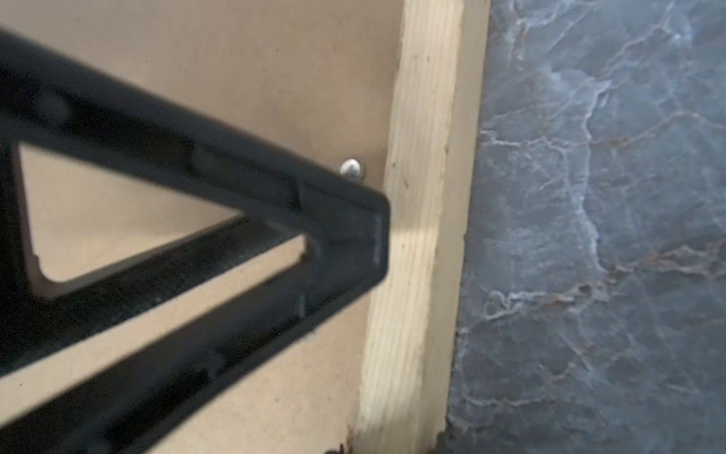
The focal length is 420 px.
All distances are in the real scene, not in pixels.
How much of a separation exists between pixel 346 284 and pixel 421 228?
21 millimetres

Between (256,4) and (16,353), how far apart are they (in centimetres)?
10.5

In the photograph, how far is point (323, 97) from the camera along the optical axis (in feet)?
0.377

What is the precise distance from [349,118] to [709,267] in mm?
84

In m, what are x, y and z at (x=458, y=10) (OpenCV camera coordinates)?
(0.020, -0.043, 0.089)

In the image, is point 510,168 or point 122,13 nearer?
point 510,168

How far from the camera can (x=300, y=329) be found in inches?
2.76

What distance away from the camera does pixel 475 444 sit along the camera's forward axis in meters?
0.096

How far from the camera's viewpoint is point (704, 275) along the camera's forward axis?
0.257ft

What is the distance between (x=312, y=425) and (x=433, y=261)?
2.06 inches

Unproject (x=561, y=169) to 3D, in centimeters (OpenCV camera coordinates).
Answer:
(4.5, -1.2, 9.4)

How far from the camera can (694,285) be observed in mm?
79

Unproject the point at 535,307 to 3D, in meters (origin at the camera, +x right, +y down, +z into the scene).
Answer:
(0.039, 0.017, 0.093)

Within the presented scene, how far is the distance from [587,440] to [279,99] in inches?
4.34

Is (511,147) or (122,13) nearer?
(511,147)

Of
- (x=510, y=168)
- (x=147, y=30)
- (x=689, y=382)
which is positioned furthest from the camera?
(x=147, y=30)

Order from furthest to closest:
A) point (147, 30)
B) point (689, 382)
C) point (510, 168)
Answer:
point (147, 30) → point (510, 168) → point (689, 382)

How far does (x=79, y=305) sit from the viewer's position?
92 millimetres

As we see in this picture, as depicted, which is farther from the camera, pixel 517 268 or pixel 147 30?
pixel 147 30

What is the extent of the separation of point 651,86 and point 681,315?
0.148ft

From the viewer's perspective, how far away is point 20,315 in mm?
88

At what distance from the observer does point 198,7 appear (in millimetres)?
144

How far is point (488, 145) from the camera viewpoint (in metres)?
0.102
